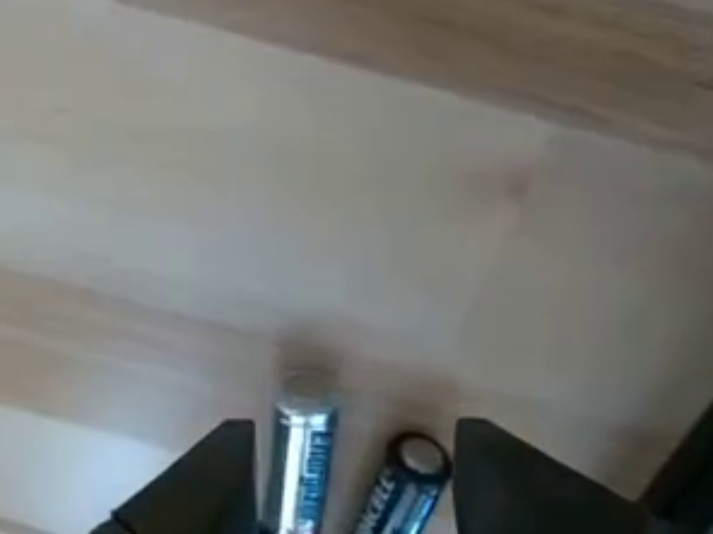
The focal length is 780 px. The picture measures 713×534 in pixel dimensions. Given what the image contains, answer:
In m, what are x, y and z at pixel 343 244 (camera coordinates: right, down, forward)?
(-0.003, -0.004, 0.138)

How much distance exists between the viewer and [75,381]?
0.157m

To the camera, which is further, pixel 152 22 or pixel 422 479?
pixel 422 479

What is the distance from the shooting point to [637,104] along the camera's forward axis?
0.124m

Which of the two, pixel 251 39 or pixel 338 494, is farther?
pixel 338 494

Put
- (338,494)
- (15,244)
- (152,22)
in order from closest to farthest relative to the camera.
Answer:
(152,22) → (15,244) → (338,494)

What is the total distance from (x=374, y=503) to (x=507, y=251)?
62 millimetres

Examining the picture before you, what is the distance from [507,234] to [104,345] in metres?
0.079

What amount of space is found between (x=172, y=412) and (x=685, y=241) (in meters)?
0.102

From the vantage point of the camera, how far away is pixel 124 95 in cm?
12.4

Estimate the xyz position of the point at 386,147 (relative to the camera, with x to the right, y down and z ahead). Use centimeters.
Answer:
(0.4, -1.9, 12.8)

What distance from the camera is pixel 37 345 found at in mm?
152

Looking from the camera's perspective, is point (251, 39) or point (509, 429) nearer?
point (251, 39)

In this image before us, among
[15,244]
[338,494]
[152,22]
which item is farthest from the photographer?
[338,494]

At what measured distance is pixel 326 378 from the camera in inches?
6.05

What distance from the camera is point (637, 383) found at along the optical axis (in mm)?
152

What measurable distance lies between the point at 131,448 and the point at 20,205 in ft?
0.199

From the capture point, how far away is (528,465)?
9.2cm

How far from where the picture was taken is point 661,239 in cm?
13.6

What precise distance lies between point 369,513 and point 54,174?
9.4cm

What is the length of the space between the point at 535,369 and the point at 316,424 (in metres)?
0.043

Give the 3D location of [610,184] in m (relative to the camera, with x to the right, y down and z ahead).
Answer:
(0.040, -0.013, 0.131)

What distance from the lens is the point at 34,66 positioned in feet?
0.401
